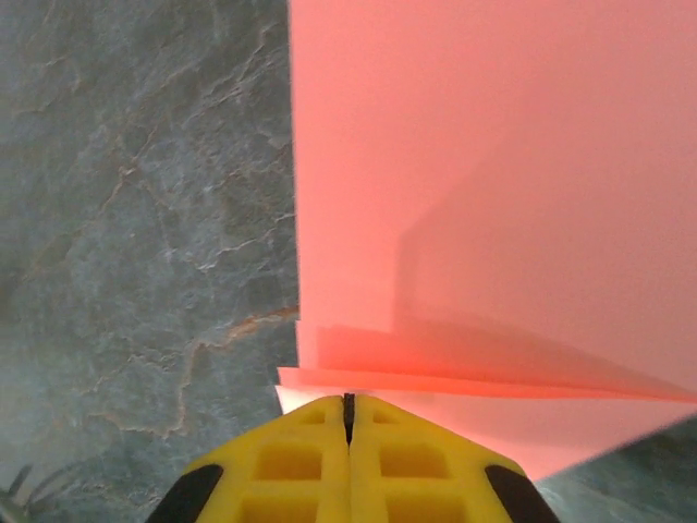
viewer distance to point x=240, y=211 (meters) ... 0.160
point x=489, y=47 → point x=431, y=425 length (meters) ... 0.090
viewer distance to point x=463, y=312 (meters) ... 0.113
farther from camera (point x=26, y=158 vs point x=570, y=287) ... point x=26, y=158
real distance point x=135, y=500 to point x=570, y=287 (meters) ... 0.237
how much farther point x=135, y=500 is than point x=489, y=47 (meters) ... 0.115
